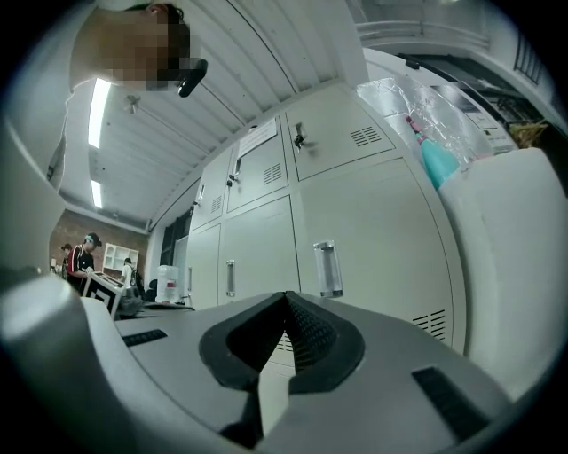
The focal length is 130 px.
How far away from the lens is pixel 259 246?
353 millimetres

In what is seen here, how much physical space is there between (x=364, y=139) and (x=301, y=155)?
18.1 cm

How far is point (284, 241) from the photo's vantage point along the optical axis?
0.319 metres

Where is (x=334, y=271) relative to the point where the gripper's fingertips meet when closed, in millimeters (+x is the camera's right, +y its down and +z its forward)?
(104, 35, 138)

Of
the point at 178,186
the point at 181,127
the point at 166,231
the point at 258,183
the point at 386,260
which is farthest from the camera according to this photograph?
the point at 166,231

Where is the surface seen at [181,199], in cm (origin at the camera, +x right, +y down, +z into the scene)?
(-200.7, -52.6, 224.0)

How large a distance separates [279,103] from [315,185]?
160.0 cm

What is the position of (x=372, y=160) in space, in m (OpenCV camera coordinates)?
(0.205, -0.155, 0.260)

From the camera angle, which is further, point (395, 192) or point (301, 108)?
point (301, 108)

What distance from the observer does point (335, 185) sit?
29.1 cm

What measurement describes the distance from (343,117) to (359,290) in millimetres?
477

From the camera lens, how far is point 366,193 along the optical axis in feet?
0.826

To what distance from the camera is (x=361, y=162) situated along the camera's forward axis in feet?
0.892

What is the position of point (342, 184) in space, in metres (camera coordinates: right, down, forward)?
(0.132, -0.095, 0.284)

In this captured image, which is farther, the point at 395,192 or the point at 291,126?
the point at 291,126

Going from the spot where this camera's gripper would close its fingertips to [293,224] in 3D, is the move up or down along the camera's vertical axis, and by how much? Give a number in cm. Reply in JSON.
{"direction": "up", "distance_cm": 5.8}

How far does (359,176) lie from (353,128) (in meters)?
0.172

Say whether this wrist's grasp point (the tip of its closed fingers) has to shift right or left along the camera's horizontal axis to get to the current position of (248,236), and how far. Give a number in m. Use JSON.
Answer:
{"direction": "left", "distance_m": 0.095}

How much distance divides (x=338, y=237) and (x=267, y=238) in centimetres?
17.7

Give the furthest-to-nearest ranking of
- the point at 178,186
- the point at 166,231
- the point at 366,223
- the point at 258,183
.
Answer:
the point at 166,231
the point at 178,186
the point at 258,183
the point at 366,223

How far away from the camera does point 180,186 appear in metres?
2.179

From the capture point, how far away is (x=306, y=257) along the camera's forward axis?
0.923 feet

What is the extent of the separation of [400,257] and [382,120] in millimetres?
367

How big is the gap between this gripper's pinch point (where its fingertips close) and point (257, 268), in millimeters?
245

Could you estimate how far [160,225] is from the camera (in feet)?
10.003

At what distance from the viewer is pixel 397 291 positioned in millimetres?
178

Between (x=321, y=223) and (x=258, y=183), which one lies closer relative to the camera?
(x=321, y=223)
